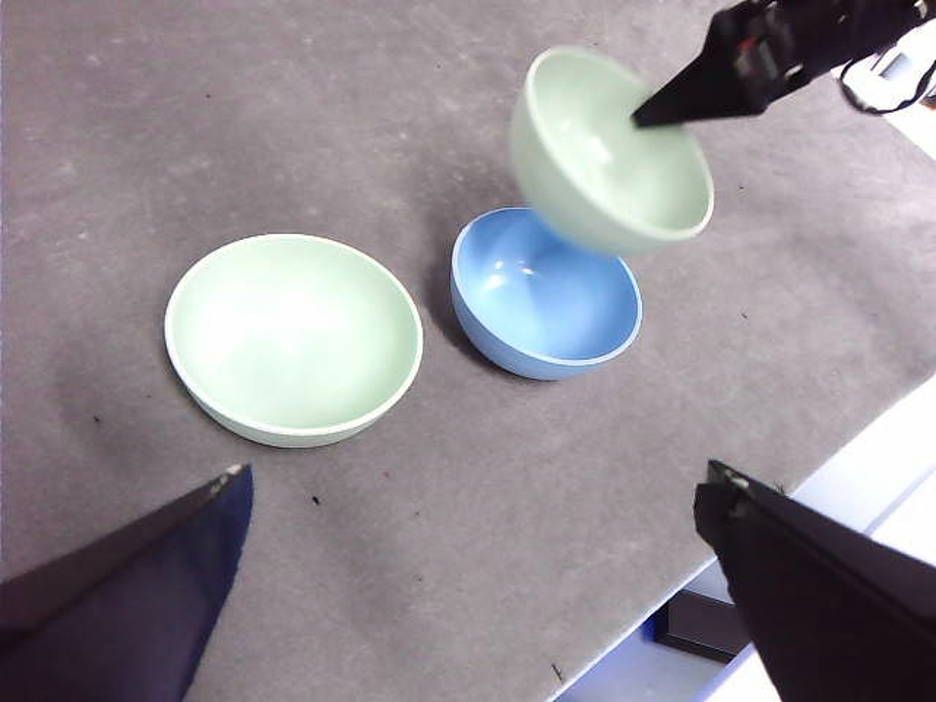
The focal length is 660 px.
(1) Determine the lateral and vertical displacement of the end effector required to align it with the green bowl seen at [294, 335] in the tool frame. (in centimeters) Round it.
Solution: left: 12 cm, down: 7 cm
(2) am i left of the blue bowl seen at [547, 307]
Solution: yes
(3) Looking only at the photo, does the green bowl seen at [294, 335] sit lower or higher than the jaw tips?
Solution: higher
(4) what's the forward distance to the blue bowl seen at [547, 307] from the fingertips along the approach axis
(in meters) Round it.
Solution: 0.36 m
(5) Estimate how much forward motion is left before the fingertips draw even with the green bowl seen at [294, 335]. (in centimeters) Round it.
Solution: 28 cm
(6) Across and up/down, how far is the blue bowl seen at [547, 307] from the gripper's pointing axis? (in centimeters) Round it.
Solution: right: 5 cm, down: 7 cm
